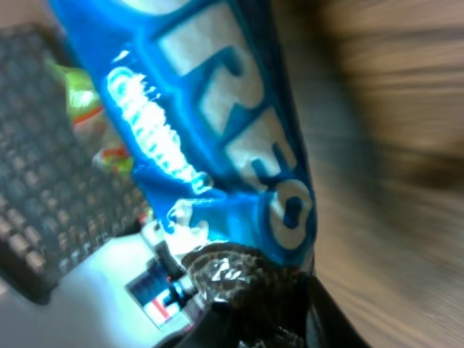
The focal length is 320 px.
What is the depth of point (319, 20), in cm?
8.5
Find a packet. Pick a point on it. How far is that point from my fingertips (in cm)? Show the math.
Where the fingertips would meet: pixel (272, 294), depth ~ 9.5 cm
Packet: pixel (180, 58), depth ~ 6.7 cm
Forward = object depth - fingertip depth = 6.7 - 9.5 = -2.8 cm
Right of the fingertips ~ -1.9 cm
Down from the fingertips ~ -6.0 cm
Total distance = sqrt(forward**2 + right**2 + down**2) = sqrt((-2.8)**2 + (-1.9)**2 + (-6.0)**2) = 6.9 cm
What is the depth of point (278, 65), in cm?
7.8
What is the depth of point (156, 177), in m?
0.076
